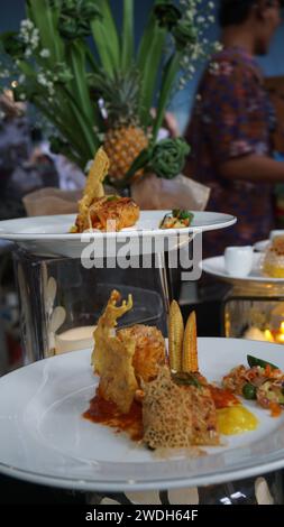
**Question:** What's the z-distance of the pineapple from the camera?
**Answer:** 6.9 ft

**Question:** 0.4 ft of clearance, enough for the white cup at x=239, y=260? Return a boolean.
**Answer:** True

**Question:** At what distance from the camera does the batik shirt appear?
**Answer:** 9.1 ft

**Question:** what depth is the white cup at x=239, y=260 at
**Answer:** 6.2 ft

